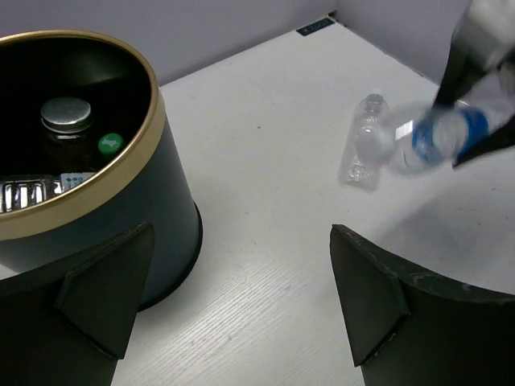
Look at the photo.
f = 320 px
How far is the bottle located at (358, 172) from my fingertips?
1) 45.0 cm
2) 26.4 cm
1) 45.0 cm
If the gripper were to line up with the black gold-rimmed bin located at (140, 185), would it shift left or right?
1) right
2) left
2) left
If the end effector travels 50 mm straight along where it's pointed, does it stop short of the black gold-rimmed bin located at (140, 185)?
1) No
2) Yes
2) Yes
